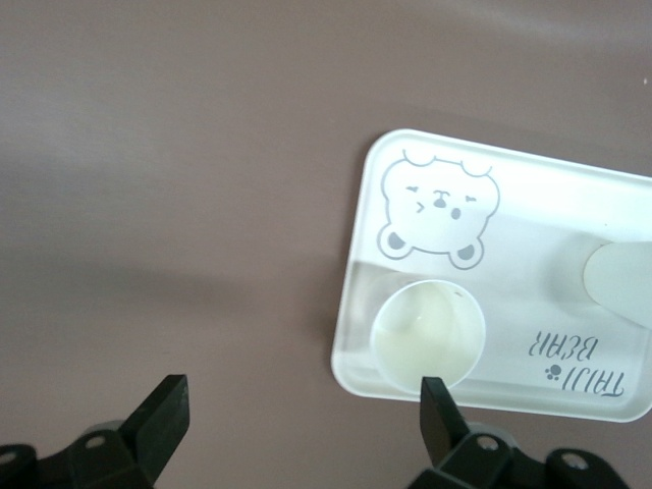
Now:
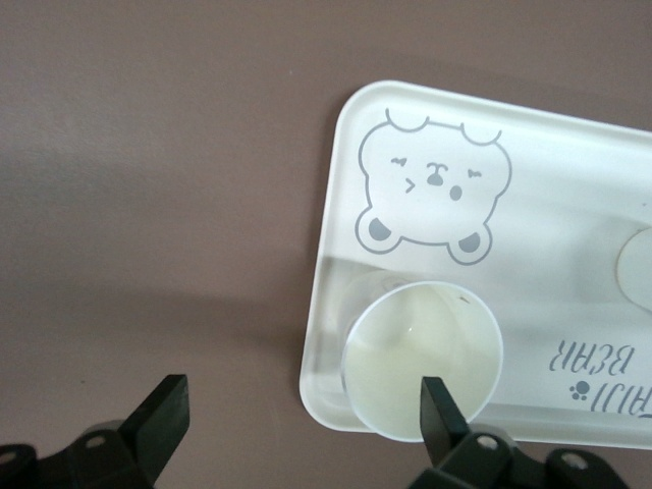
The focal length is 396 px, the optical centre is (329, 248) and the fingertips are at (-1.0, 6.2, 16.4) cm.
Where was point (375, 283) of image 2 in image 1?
[392, 282]
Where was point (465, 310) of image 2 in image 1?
[459, 302]
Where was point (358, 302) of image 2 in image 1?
[379, 296]
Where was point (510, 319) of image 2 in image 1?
[497, 313]
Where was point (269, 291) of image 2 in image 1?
[310, 287]
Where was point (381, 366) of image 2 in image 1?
[395, 347]
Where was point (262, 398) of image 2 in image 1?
[301, 371]
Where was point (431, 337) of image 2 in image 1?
[434, 325]
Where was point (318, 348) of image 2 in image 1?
[347, 332]
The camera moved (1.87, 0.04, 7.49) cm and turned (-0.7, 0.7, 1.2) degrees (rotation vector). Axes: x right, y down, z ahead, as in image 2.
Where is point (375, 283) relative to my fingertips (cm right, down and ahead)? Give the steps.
Same point in image 1: (392, 282)
Lens distortion: small
Corrected for the turn = (392, 282) rotated by (0.7, -0.7, -1.2) degrees = (388, 276)
Shift in x = 388 - 375 = 13 px
Pixels from centre = 388 - 329 = 59 px
Depth = (focal length * move right - pixels from centre * move ahead) / shift = (396 * 1.87 - 59 * 7.49) / 13 = (740.52 - 441.91) / 13 = 298.61 / 13 = 23.0 cm
Right of the camera = (x - centre x) * depth / focal length = (375 - 329) * 23.0 / 396 = 2.7 cm
Down from the camera = (y - centre y) * depth / focal length = (283 - 248) * 23.0 / 396 = 2.0 cm
Offset = (right, down, depth) - fingertips = (2.7, 2.0, 23.0) - (-1.0, 6.2, 16.4) = (3.7, -4.2, 6.6) cm
Between the fingers? no
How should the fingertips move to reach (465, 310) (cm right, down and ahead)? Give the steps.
Same point in image 1: (459, 302)
Lens distortion: small
Corrected for the turn = (459, 302) rotated by (0.7, -0.7, -1.2) degrees = (455, 294)
Shift in y = 294 - 310 = -16 px
Pixels from centre = 294 - 248 = 46 px
Depth = (focal length * move down - pixels from centre * move ahead) / shift = (396 * 0.04 - 46 * 7.49) / (-16) = (15.84 - 344.54) / (-16) = -328.7 / (-16) = 20.5 cm
Right of the camera = (x - centre x) * depth / focal length = (465 - 329) * 20.5 / 396 = 7.0 cm
Down from the camera = (y - centre y) * depth / focal length = (310 - 248) * 20.5 / 396 = 3.2 cm
Offset = (right, down, depth) - fingertips = (7.0, 3.2, 20.5) - (-1.0, 6.2, 16.4) = (8.0, -3.0, 4.1) cm
Between the fingers? no
